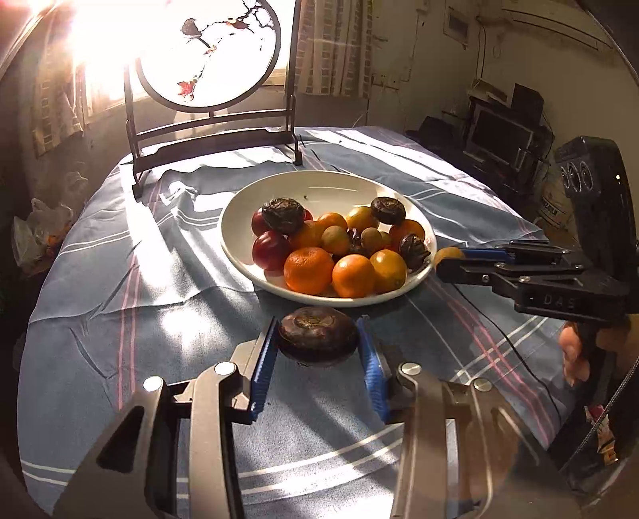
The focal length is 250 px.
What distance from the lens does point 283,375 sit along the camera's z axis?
0.17 meters

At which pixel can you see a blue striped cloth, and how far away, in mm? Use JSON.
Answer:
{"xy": [119, 319], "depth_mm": 184}

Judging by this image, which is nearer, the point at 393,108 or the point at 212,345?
the point at 212,345

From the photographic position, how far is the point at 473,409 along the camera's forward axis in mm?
55

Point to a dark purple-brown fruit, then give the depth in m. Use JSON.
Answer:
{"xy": [317, 333], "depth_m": 0.108}

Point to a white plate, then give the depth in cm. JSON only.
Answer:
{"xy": [248, 208], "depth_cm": 30.6}

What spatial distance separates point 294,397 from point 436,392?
12.9 centimetres

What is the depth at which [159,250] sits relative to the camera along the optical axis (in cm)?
25.8

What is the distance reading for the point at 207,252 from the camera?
26.2cm

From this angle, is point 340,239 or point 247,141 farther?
point 247,141

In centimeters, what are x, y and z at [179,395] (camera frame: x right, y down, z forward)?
(-4.8, 4.7, 6.7)

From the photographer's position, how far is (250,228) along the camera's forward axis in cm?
29.2

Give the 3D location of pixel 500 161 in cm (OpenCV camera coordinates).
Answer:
(114.0, -62.7, 112.0)

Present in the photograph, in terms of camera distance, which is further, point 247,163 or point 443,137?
point 443,137

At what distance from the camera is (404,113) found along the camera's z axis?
4.113 ft

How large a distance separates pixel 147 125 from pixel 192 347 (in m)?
1.17

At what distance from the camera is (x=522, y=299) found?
0.10 metres

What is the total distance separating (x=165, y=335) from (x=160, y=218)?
0.641 feet

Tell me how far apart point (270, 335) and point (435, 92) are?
1.76 meters

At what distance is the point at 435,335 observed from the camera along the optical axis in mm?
209

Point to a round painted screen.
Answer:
(208,52)
